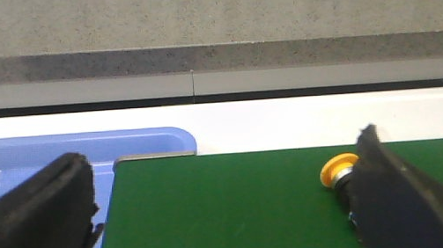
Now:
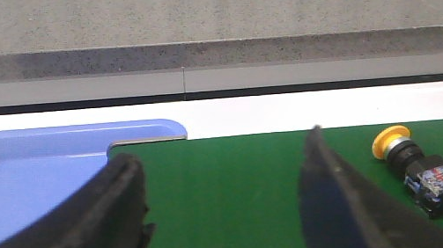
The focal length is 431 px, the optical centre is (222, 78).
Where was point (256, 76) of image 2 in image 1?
[268, 79]
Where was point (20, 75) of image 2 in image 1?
[24, 77]
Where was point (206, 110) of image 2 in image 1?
[216, 114]
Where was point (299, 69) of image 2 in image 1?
[313, 72]
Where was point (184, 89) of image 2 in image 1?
[193, 91]
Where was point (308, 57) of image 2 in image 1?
[323, 60]
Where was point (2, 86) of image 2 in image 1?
[5, 88]
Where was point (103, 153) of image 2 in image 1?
[110, 162]
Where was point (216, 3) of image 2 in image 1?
[226, 0]
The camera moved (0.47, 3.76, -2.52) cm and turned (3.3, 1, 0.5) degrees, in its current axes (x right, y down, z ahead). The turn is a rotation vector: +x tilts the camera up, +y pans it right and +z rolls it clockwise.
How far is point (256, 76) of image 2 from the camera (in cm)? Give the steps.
Same point in image 1: (268, 79)
Lens distortion: small
Without the rotation = (268, 79) rotated by (-3.3, -1, -0.5) degrees = (261, 103)
Parallax in y = 103 - 76 = 27 px
Pixels from centre = 103 - 78 = 25 px
Depth = (focal length * move down - pixels from centre * move ahead) / parallax = (431 * 3.76 - 25 * (-2.52)) / 27 = (1620.56 - (-63)) / 27 = 1683.56 / 27 = 62.4 cm
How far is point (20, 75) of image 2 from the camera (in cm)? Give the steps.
Same point in image 1: (24, 77)
Lens distortion: small
Without the rotation = (24, 77) rotated by (-3.3, -1, -0.5) degrees = (15, 104)
Parallax in y = 104 - 75 = 29 px
Pixels from centre = 104 - 78 = 26 px
Depth = (focal length * move down - pixels from centre * move ahead) / parallax = (431 * 3.76 - 26 * (-2.52)) / 29 = (1620.56 - (-65.52)) / 29 = 1686.08 / 29 = 58.1 cm
